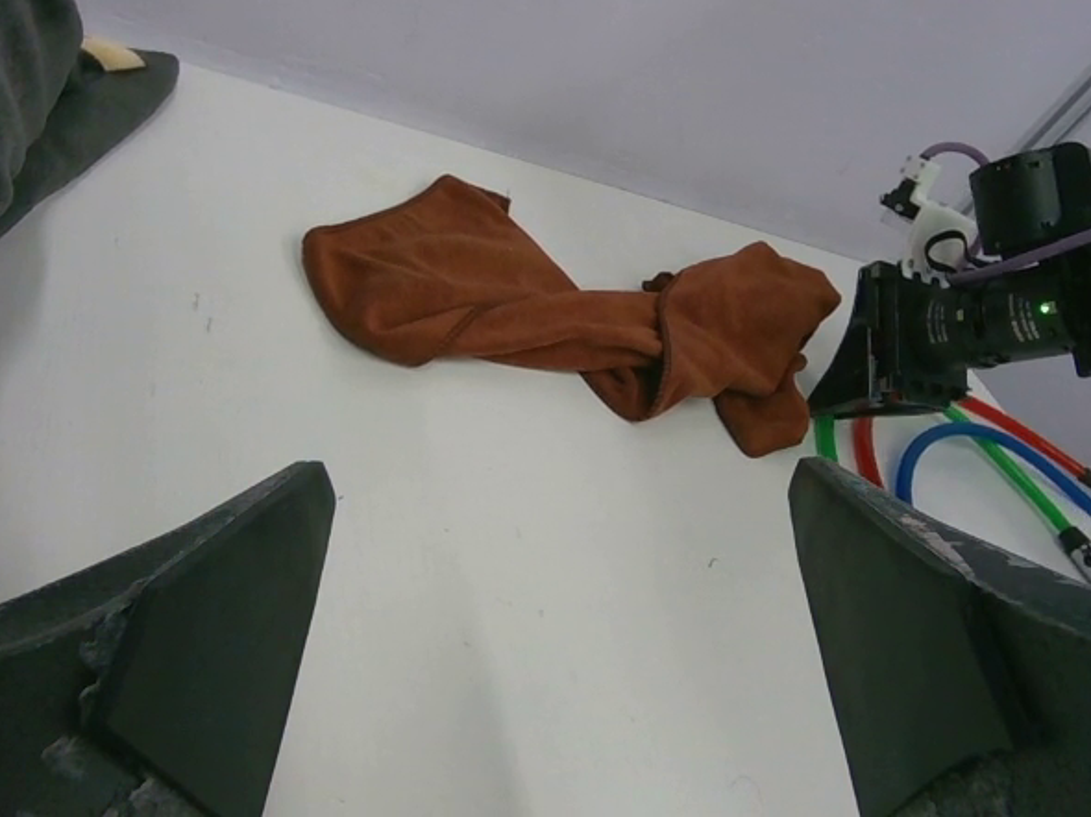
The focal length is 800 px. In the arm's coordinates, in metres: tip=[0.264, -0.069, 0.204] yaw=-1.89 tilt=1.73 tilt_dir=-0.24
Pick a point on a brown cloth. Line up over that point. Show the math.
Brown cloth: pixel (435, 281)
Where the gripper would land: below the picture
Error right in the picture ≈ 0.000 m
Error up in the picture ≈ 0.295 m
Picture right, in the arm's axes = (cos(yaw), sin(yaw)) = (cos(-1.89), sin(-1.89)) = (-0.314, -0.949)
Picture up, in the arm's axes = (-sin(yaw), cos(yaw)) = (0.949, -0.314)
Move = error right × picture right + error up × picture up = 0.000 × (-0.314, -0.949) + 0.295 × (0.949, -0.314) = (0.280, -0.093) m
Goal = tip + move = (0.264, -0.069) + (0.280, -0.093) = (0.544, -0.162) m
Length of the move = √(0.280² + (-0.093)²) = 0.295 m
Already lined up (within 0.02 m)? 0.295 ≥ 0.02, so no
